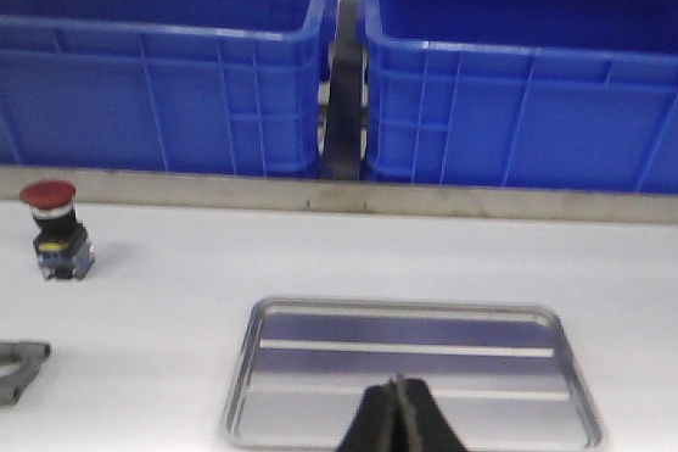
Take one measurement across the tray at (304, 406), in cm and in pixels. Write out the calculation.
Real size ≈ 23.9 cm
Opposite edges: (234, 372), (584, 382)
Size in the image = sqrt((584 - 234)^2 + (382 - 372)^2) = 350 px
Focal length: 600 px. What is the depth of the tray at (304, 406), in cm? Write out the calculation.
Depth = focal length * real size / size in the image = 600 * 23.9 / 350 = 41.0 cm
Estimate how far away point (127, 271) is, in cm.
50.1
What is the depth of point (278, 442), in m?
0.361
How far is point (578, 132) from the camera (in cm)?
56.3
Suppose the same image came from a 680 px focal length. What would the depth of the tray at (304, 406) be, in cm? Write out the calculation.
Depth = focal length * real size / size in the image = 680 * 23.9 / 350 = 46.4 cm
